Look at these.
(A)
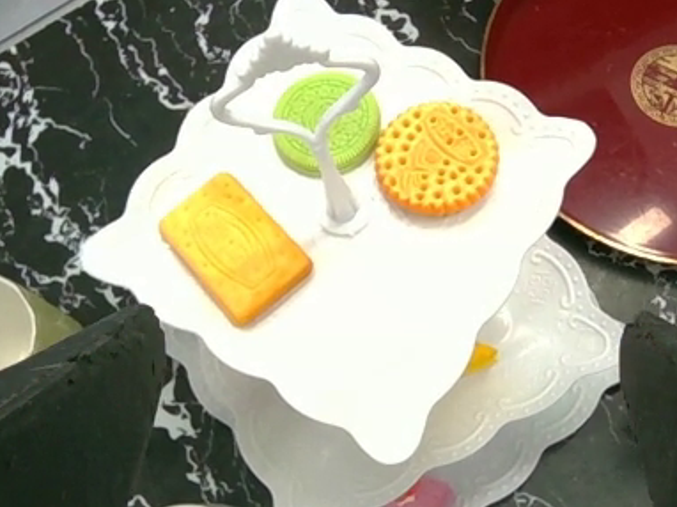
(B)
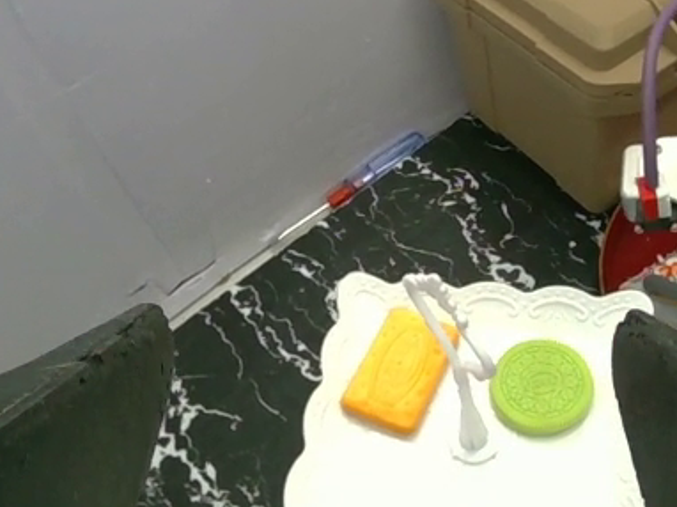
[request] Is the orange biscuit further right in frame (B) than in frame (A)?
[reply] Yes
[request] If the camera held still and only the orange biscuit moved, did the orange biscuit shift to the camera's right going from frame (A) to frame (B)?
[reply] Yes
